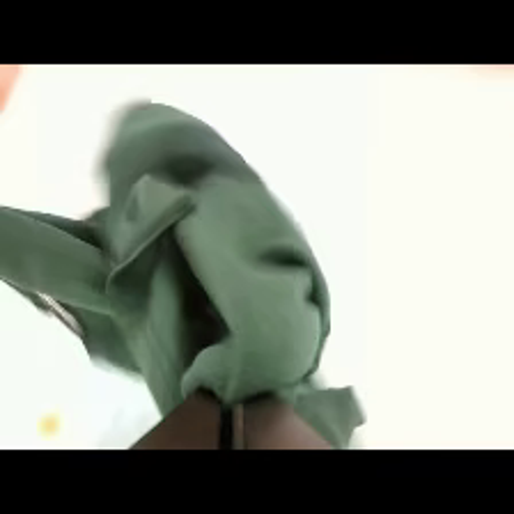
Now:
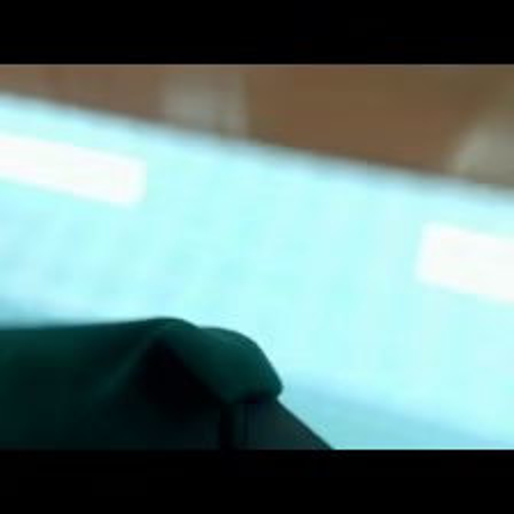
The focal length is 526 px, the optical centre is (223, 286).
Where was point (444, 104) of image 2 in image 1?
out of view
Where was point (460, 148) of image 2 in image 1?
out of view
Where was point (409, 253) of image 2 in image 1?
out of view
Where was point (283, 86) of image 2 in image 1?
out of view
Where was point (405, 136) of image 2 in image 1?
out of view
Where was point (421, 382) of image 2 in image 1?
out of view
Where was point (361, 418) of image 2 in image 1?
out of view
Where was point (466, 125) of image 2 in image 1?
out of view
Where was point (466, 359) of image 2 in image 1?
out of view
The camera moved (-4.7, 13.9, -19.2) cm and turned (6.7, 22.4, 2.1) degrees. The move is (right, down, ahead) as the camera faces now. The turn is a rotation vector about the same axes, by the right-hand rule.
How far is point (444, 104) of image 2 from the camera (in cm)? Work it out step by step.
In image 1: out of view, so can't triangulate
Depth by eye: about 59.8 cm
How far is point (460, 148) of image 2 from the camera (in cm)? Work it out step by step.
In image 1: out of view, so can't triangulate
Depth by eye: about 63.8 cm
